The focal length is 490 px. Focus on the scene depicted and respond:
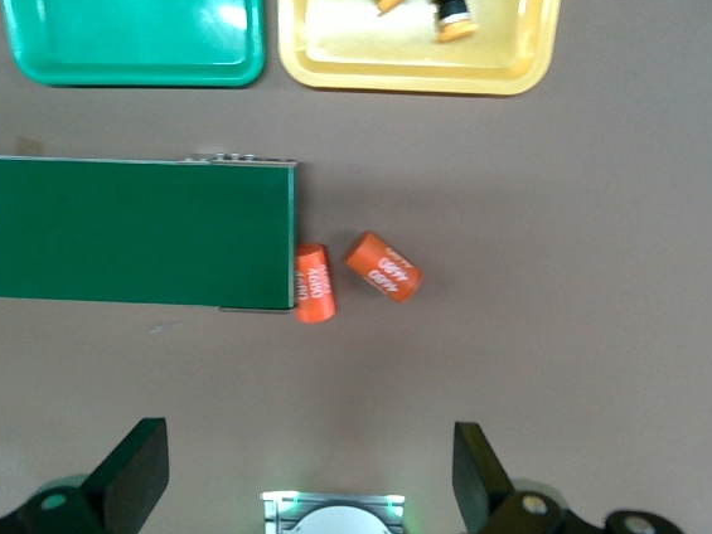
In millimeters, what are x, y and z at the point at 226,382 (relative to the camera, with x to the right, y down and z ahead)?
(-169, 150, 634)

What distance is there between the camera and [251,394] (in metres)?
0.639

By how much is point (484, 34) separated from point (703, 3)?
21.4 centimetres

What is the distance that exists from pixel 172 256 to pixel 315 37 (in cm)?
26.9

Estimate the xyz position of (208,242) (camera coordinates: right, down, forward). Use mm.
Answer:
(-150, -25, 493)

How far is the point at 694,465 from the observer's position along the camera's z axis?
0.673 meters

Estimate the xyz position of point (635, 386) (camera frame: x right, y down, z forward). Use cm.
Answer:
(35.9, 15.3, 63.1)

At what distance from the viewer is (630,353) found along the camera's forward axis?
614mm

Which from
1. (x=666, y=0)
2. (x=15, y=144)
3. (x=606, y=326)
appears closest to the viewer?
(x=666, y=0)

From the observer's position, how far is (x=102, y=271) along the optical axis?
0.503 metres

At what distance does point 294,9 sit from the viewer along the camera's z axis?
18.24 inches

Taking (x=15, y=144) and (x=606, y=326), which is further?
(x=606, y=326)

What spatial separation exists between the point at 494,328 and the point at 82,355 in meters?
0.525

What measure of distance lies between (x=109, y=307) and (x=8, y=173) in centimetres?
19.6

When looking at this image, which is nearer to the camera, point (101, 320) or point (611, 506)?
point (101, 320)

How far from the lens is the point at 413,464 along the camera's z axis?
26.64 inches

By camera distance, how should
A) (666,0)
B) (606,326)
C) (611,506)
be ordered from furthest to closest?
(611,506) > (606,326) > (666,0)

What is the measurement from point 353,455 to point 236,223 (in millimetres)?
373

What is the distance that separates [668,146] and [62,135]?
66.2 centimetres

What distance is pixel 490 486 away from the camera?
11.6cm

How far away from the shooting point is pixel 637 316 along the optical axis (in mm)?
597

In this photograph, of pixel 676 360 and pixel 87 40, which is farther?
pixel 676 360

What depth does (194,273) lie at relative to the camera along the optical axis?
504mm
